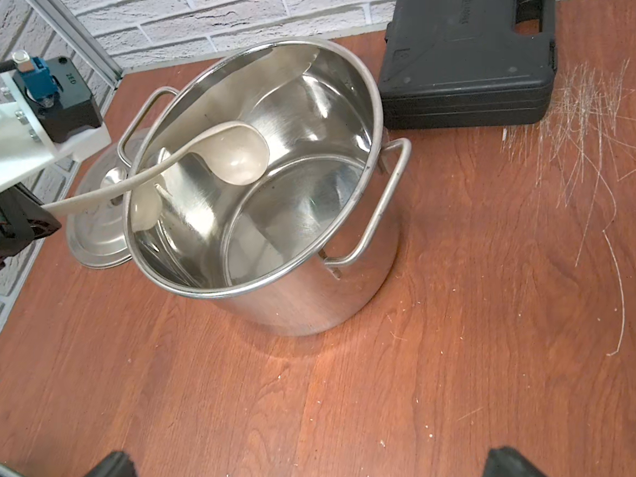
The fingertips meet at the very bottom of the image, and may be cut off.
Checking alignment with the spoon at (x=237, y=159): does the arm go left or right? left
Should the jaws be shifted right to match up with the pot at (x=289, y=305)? no
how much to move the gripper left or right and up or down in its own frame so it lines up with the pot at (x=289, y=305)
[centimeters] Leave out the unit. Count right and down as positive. [-2.3, 8.6]
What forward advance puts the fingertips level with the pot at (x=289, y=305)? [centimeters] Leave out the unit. 21.1
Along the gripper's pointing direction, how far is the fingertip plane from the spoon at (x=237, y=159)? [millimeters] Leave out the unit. 397
